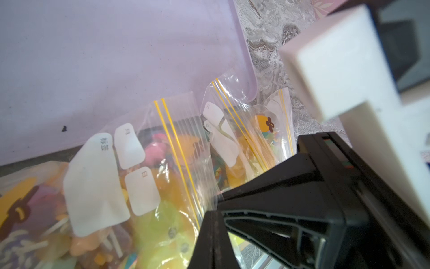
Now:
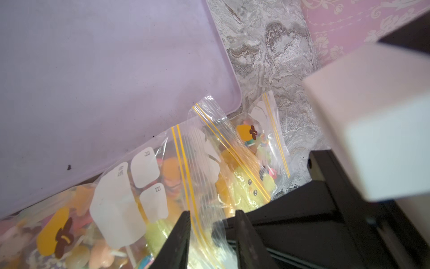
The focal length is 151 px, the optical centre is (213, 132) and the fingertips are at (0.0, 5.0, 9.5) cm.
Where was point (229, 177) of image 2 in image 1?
[245, 166]
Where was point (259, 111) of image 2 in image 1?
[276, 105]
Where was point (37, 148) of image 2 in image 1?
[30, 100]
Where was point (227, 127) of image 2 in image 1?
[246, 111]
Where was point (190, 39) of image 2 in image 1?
[210, 21]
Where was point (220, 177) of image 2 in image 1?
[235, 164]
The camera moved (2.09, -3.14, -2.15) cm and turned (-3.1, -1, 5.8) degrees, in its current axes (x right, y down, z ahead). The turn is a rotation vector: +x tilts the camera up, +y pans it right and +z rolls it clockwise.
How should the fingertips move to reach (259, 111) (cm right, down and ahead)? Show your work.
Match in image 1: (276, 105)
Lens distortion: small
Corrected for the turn = (276, 105) rotated by (3.1, 1, -5.8) degrees = (276, 90)
Parallax in y = 90 - 111 = -21 px
Pixels from centre = 90 - 132 = -42 px
Depth = (focal length × move down - pixels from centre × move ahead) / parallax = (151 × (-3.14) - (-42) × (-2.15)) / (-21) = (-474.14 - 90.3) / (-21) = -564.44 / (-21) = 26.9 cm
Right of the camera ≈ 8.3 cm
Down from the camera ≈ -3.5 cm
Offset = (right, down, depth) - fingertips = (8.3, -3.5, 26.9) - (0.0, 5.0, 9.5) = (8.3, -8.5, 17.4) cm
If I closed now, would that point be between the fingertips? no
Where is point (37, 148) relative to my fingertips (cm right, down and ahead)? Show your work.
Match in image 1: (30, 100)
Lens distortion: small
Corrected for the turn = (30, 100) rotated by (3.1, 1, -5.8) degrees = (32, 111)
Parallax in y = 111 - 148 = -37 px
Pixels from centre = 111 - 132 = -21 px
Depth = (focal length × move down - pixels from centre × move ahead) / parallax = (151 × (-3.14) - (-21) × (-2.15)) / (-37) = (-474.14 - 45.15) / (-37) = -519.29 / (-37) = 14.0 cm
Right of the camera = (x - centre x) × depth / focal length = (37 - 213) × 14.0 / 151 = -16.3 cm
Down from the camera = (y - centre y) × depth / focal length = (148 - 132) × 14.0 / 151 = 1.5 cm
Offset = (right, down, depth) - fingertips = (-16.3, 1.5, 14.0) - (0.0, 5.0, 9.5) = (-16.3, -3.5, 4.5) cm
If I closed now, would that point be between the fingertips? no
